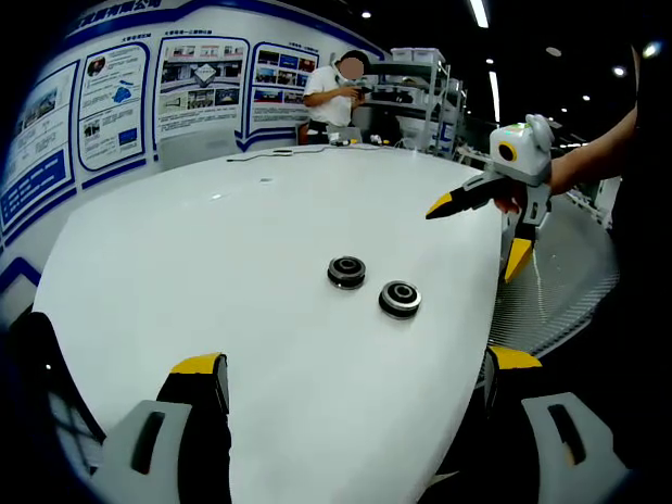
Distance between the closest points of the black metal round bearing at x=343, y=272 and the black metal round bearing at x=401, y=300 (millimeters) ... 28
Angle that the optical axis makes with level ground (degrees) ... 33
